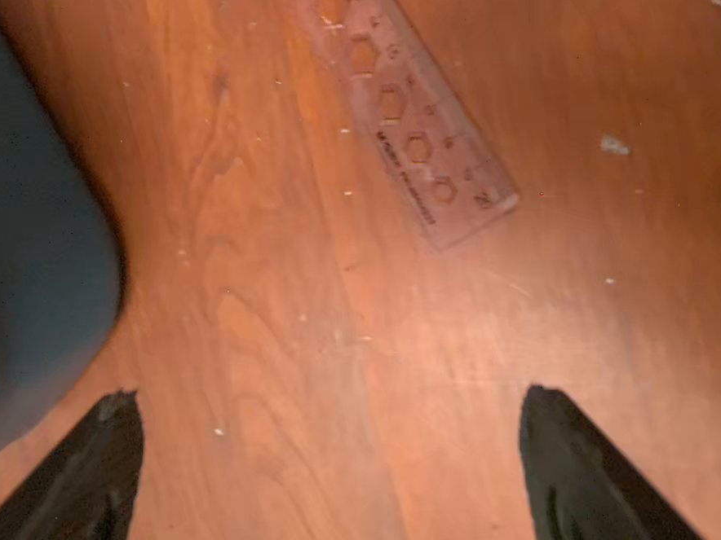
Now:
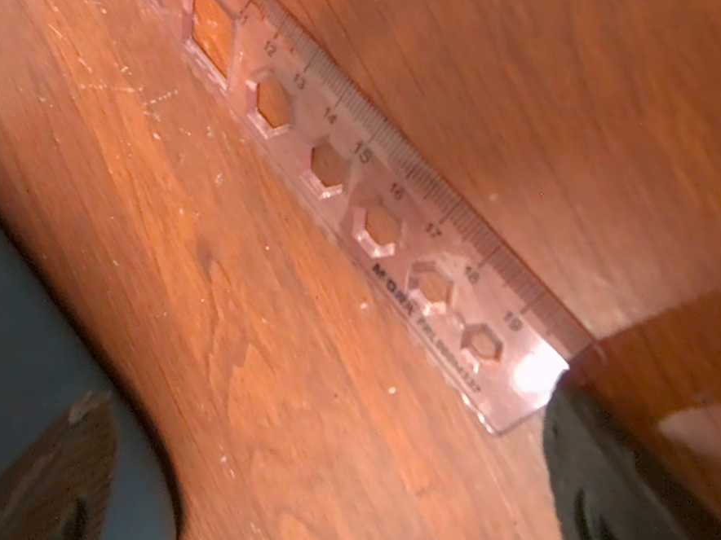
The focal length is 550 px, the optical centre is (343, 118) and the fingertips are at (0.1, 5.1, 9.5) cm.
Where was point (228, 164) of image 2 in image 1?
[265, 16]
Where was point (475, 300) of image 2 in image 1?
[446, 160]
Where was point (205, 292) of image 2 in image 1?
[209, 114]
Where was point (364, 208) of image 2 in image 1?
[382, 90]
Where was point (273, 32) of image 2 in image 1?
out of view
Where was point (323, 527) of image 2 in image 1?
[258, 302]
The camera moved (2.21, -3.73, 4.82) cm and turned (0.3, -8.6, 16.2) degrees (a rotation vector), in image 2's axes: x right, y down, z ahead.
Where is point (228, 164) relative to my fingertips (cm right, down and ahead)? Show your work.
Match in image 1: (265, 16)
Lens distortion: small, but non-square pixels can throw off triangulation
Depth ≈ 13.7 cm
Right of the camera = (x - centre x) · depth / focal length = (228 - 343) · 13.7 / 550 = -2.9 cm
Down from the camera = (y - centre y) · depth / focal length = (164 - 118) · 13.7 / 550 = 1.1 cm
From the fingertips = (right, down, depth) - fingertips = (-2.9, 1.1, 13.7) - (0.1, 5.1, 9.5) = (-3.0, -4.0, 4.2) cm
Between the fingers? no
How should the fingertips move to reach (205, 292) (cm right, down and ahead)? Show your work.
Match in image 1: (209, 114)
Lens distortion: small
Without the rotation = (209, 114) rotated by (-0.3, 8.6, -16.2) degrees = (297, 142)
Disparity in y = 142 - 292 = -150 px
Pixels from centre = 142 - 118 = 24 px
Depth = (focal length · move down - pixels from centre · move ahead) / disparity = (550 · (-3.73) - 24 · 4.82) / (-150) = (-2051.5 - 115.68) / (-150) = -2167.18 / (-150) = 14.4 cm
Right of the camera ≈ -3.6 cm
Down from the camera ≈ 4.3 cm
From the fingertips = (right, down, depth) - fingertips = (-3.6, 4.3, 14.4) - (0.1, 5.1, 9.5) = (-3.7, -0.8, 4.9) cm
Between the fingers? no
